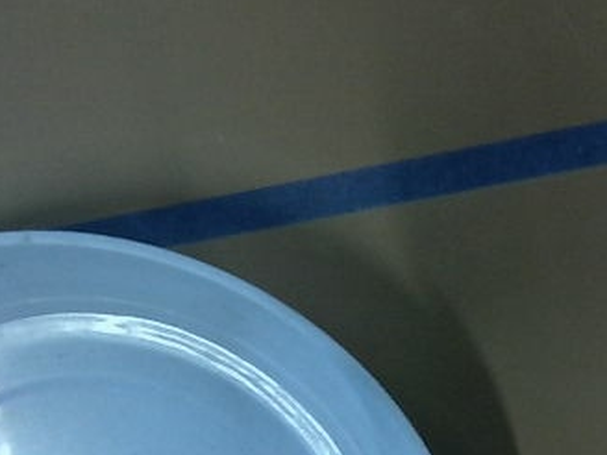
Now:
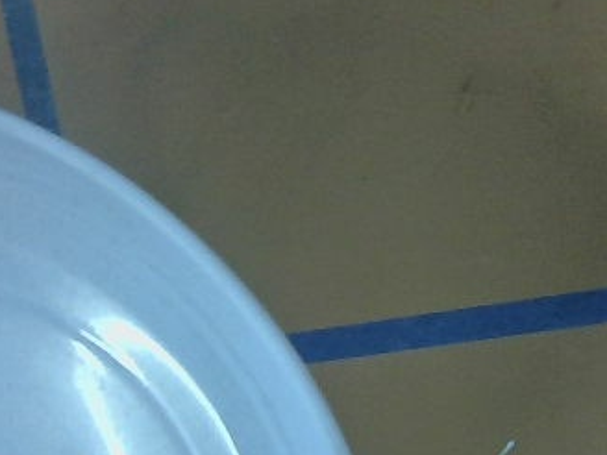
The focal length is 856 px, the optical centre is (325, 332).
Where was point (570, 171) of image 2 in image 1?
[308, 29]
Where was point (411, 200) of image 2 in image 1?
[128, 71]
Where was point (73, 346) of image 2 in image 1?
out of view
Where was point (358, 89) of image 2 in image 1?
out of view
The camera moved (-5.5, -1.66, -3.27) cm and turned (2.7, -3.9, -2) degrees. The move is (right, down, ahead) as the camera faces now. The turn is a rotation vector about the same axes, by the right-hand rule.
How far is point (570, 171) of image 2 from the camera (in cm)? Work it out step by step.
Match in image 1: (308, 29)
Lens distortion: small
With the camera's turn undone = (308, 29) rotated by (-2.7, 3.9, 2) degrees = (376, 74)
Shift in x = 376 - 570 = -194 px
Pixels from centre = 376 - 325 = 51 px
Depth = (focal length * move right - pixels from centre * move ahead) / shift = (856 * (-5.5) - 51 * (-3.27)) / (-194) = (-4708 - (-166.77)) / (-194) = -4541.23 / (-194) = 23.4 cm
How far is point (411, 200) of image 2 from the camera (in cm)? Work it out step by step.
Match in image 1: (128, 71)
Lens distortion: small
With the camera's turn undone = (128, 71) rotated by (-2.7, 3.9, 2) degrees = (199, 112)
Shift in x = 199 - 411 = -212 px
Pixels from centre = 199 - 325 = -126 px
Depth = (focal length * move right - pixels from centre * move ahead) / shift = (856 * (-5.5) - (-126) * (-3.27)) / (-212) = (-4708 - 412.02) / (-212) = -5120.02 / (-212) = 24.2 cm
